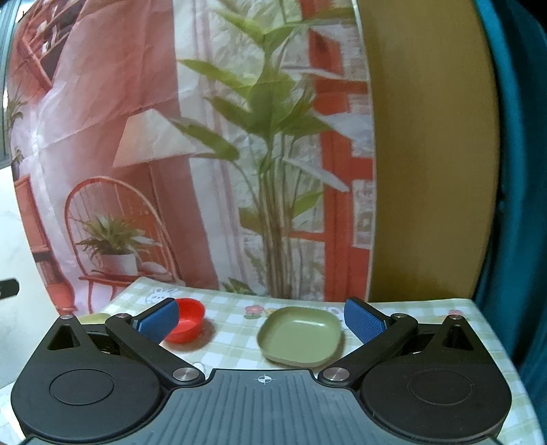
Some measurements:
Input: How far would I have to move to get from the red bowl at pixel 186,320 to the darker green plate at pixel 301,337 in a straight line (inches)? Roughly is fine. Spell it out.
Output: ten inches
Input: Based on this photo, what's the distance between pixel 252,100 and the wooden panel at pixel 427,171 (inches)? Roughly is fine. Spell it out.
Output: sixteen inches
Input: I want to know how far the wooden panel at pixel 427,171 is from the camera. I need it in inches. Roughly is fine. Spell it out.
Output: eighteen inches
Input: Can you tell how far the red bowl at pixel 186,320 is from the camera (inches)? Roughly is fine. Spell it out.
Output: twenty-one inches
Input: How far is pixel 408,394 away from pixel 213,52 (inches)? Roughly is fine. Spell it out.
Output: twenty-three inches
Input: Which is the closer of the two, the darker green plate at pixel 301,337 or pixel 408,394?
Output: pixel 408,394
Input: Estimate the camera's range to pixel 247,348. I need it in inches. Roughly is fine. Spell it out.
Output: eighteen inches
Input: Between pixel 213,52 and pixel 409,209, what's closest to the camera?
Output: pixel 213,52
